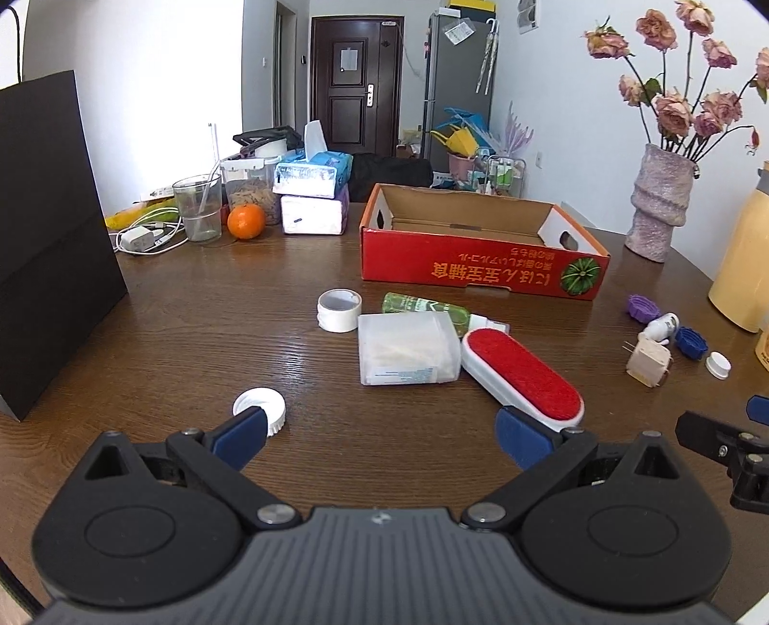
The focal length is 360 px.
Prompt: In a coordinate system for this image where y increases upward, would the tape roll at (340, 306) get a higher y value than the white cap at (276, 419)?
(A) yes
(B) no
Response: A

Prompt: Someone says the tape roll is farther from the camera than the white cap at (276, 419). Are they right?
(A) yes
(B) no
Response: A

